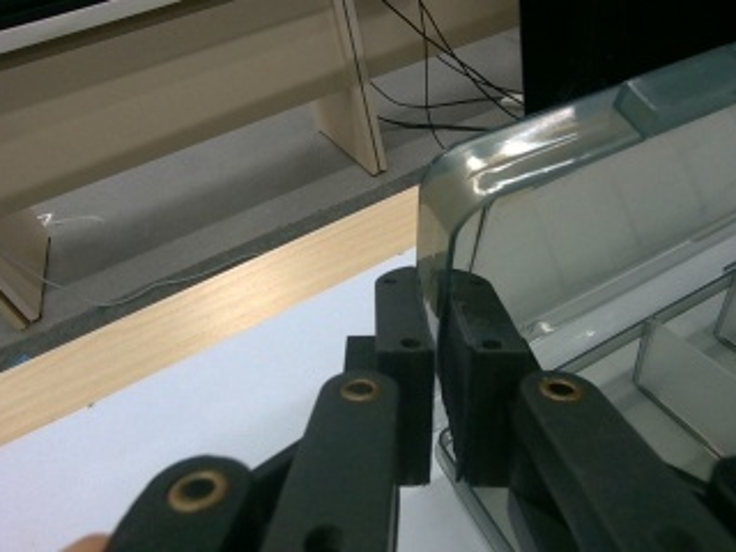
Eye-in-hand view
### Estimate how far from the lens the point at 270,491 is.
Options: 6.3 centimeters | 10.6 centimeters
6.3 centimeters

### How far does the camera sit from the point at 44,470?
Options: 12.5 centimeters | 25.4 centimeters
25.4 centimeters

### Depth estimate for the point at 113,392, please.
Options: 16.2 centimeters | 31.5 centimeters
31.5 centimeters

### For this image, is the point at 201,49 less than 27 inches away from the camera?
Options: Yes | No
No

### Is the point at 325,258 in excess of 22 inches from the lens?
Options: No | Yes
No

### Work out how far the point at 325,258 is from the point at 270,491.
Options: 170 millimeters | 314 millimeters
314 millimeters

